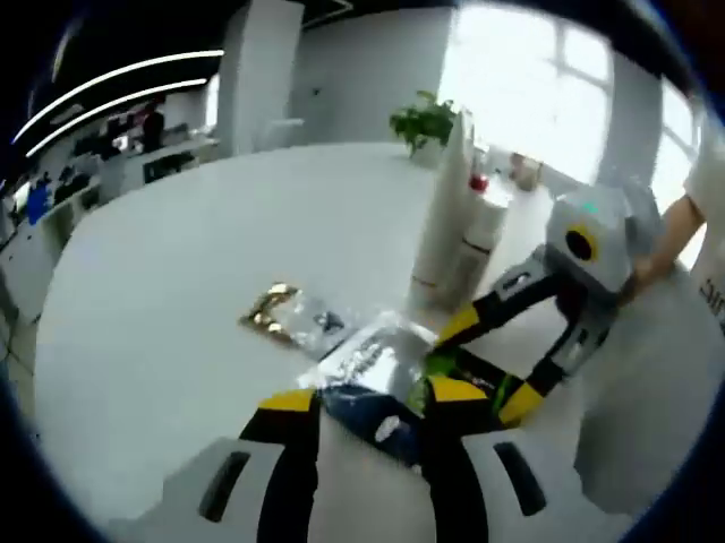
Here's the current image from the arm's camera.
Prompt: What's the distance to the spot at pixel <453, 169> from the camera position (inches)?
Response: Around 6.1in

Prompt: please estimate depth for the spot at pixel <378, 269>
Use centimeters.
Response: Around 28.7cm

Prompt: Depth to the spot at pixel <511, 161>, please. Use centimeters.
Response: Around 114.0cm

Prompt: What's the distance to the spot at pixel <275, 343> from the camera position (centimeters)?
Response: Around 18.6cm

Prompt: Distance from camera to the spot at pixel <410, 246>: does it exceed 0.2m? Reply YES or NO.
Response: YES

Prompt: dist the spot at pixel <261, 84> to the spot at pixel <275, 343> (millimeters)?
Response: Around 3013mm

